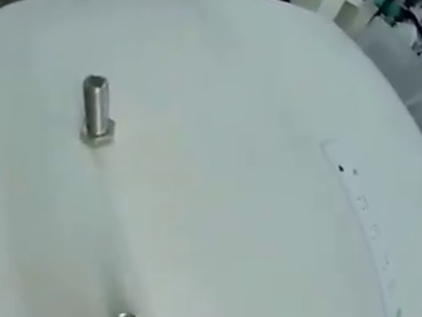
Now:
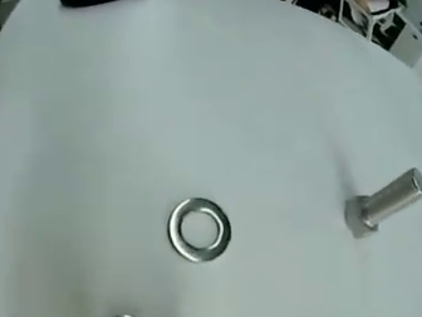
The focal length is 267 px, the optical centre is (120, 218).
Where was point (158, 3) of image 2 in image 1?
out of view
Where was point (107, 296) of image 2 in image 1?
out of view
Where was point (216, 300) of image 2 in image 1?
out of view
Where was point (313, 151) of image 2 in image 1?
[59, 101]
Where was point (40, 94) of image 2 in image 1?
out of view
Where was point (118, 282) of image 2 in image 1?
out of view
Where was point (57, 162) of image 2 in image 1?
out of view
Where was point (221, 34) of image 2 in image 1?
[13, 45]
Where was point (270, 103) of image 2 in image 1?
[31, 83]
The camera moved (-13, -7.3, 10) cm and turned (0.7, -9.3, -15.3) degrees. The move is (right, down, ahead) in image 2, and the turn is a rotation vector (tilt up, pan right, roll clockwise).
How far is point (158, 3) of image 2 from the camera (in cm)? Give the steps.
Same point in image 1: out of view, so can't triangulate
Estimated depth ≈ 22.6 cm
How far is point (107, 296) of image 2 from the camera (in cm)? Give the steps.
Same point in image 1: out of view, so can't triangulate
Estimated depth ≈ 12.6 cm
